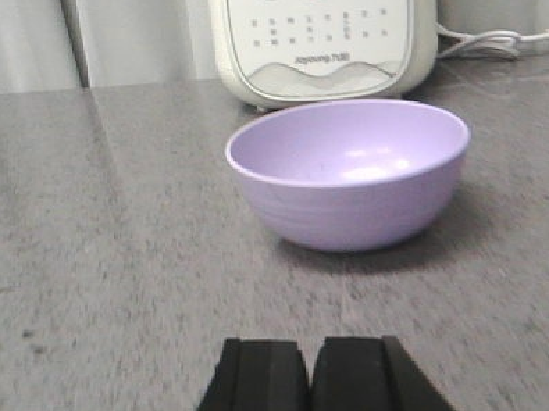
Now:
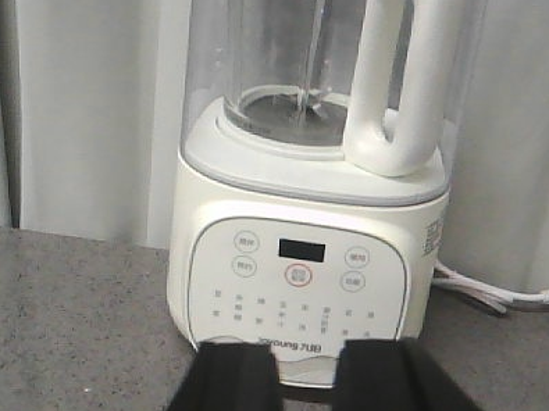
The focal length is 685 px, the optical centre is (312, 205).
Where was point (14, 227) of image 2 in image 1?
[85, 87]
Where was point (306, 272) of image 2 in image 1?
out of view
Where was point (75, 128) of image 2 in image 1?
out of view
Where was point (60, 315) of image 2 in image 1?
[135, 115]
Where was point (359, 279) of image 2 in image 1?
out of view
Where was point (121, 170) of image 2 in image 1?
[162, 13]
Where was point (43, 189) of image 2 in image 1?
[102, 45]
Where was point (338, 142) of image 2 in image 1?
out of view
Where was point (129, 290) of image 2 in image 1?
[188, 98]
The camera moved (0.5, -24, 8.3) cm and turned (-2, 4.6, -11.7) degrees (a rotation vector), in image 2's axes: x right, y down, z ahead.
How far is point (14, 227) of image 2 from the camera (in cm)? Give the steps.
Match in image 1: (85, 87)
Lens distortion: small
Without the rotation = (85, 87) rotated by (2, -4.6, 11.7) degrees = (53, 7)
Parallax in y = 7 − 227 = -220 px
Pixels from centre = 7 − 205 = -198 px
Depth = (focal length × move down − pixels from centre × move ahead) ÷ parallax = (685 × (-24) − (-198) × 8.3) ÷ (-220) = (-16440 − (-1643.4)) ÷ (-220) = -14796.6 ÷ (-220) = 67.3 cm
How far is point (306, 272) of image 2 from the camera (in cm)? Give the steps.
Match in image 1: out of view, so can't triangulate
Depth by eye ≈ 45.2 cm
